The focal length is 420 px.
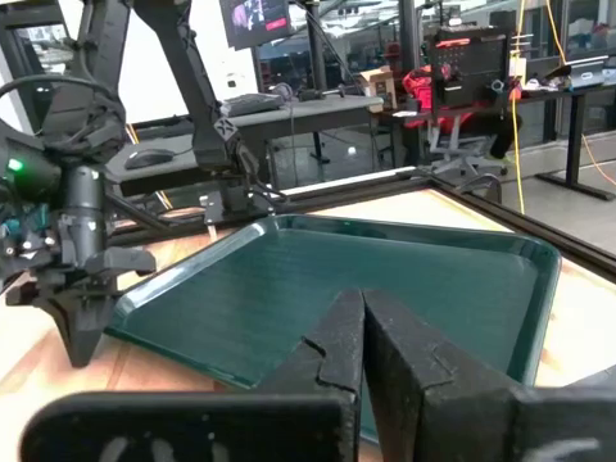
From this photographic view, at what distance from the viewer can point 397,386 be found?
70 mm

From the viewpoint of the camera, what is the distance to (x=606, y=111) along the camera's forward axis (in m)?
3.724

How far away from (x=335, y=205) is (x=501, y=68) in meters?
1.986

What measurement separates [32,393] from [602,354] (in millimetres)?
501

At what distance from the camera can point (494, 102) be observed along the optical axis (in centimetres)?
230.1

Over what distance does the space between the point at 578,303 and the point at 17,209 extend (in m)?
0.538

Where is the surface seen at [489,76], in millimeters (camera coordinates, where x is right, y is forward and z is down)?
(1005, 2225, -854)

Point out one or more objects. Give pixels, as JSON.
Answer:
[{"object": "tray", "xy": [330, 289]}]

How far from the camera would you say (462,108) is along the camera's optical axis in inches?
89.54

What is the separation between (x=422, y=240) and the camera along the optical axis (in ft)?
1.807

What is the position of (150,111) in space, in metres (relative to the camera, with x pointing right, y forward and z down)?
(-1.143, 3.062, -0.878)

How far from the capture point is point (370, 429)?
0.948 ft

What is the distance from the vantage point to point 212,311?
1.559ft

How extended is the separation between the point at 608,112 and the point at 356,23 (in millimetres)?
2546

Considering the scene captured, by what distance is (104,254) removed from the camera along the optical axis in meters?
0.395

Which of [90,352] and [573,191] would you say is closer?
[90,352]

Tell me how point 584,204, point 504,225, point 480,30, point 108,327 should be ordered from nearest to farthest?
point 108,327
point 504,225
point 480,30
point 584,204

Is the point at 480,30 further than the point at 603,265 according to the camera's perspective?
Yes
